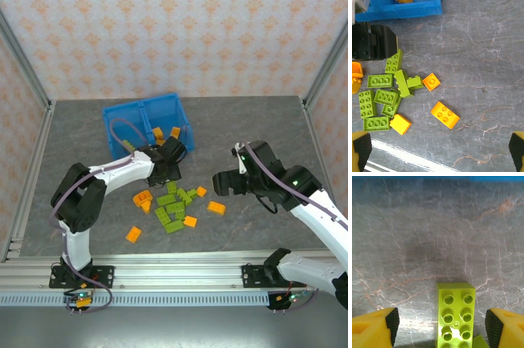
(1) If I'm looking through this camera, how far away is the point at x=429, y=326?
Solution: About 13.7 centimetres.
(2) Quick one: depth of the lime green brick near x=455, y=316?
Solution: About 11.9 centimetres.
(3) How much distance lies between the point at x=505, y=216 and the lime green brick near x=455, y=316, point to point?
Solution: About 10.3 centimetres.
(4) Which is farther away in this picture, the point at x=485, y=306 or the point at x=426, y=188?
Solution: The point at x=485, y=306.
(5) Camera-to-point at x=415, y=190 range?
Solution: About 12.0 centimetres.
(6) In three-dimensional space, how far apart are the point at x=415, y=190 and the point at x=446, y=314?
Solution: About 10.6 centimetres.
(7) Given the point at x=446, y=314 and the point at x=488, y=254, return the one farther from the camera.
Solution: The point at x=488, y=254.
